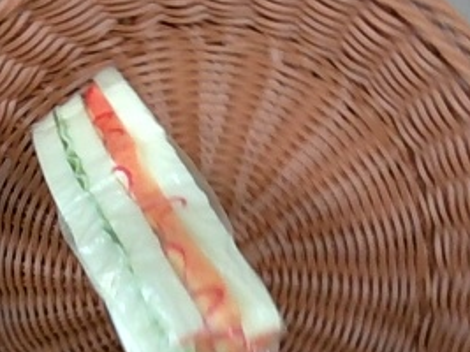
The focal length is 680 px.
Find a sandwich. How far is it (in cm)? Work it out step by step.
Position in the image: (154, 249)
Edge pixels: (89, 279), (218, 207)
Span in the image = √((218 − 89)² + (279 − 207)²) = 148 px
Real span ≈ 5.2 cm
Depth = focal length × real span ÷ span in the image = 680 × 5.2 ÷ 148 = 23.9 cm
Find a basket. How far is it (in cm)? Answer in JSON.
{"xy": [411, 178], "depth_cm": 31.8}
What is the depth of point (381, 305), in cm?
33.0
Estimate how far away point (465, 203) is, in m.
0.303
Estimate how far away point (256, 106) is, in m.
0.309
